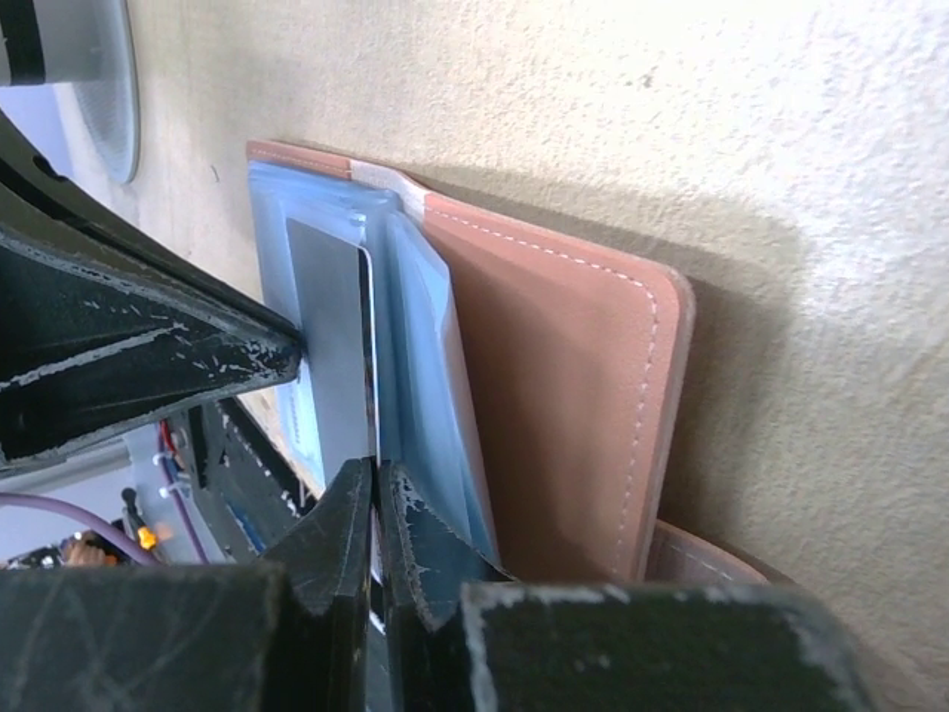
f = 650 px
Query: What about the grey credit card, within 9 centimetres of the jaw tips?
Result: Yes.
